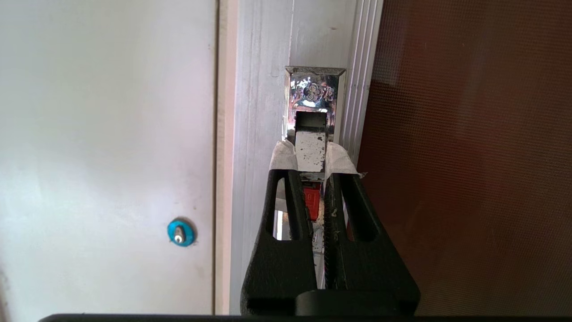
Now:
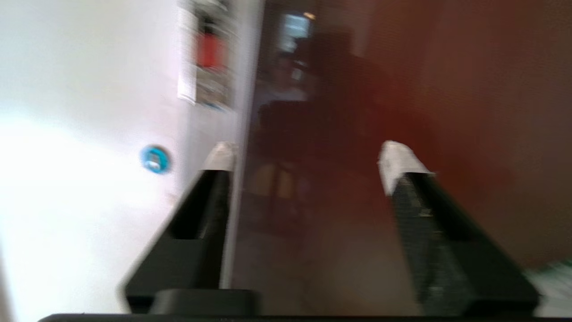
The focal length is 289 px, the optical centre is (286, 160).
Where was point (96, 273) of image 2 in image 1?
out of view
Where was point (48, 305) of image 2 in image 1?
out of view
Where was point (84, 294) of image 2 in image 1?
out of view
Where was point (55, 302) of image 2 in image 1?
out of view
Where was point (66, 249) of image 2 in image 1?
out of view
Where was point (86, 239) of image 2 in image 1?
out of view
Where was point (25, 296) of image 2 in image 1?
out of view
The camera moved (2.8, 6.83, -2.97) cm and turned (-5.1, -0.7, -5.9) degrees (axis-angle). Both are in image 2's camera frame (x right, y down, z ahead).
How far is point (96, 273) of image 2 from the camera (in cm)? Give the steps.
Same point in image 1: out of view, so can't triangulate
Depth: about 61.0 cm
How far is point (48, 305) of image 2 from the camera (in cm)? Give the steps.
Same point in image 1: out of view, so can't triangulate
Depth: about 67.9 cm
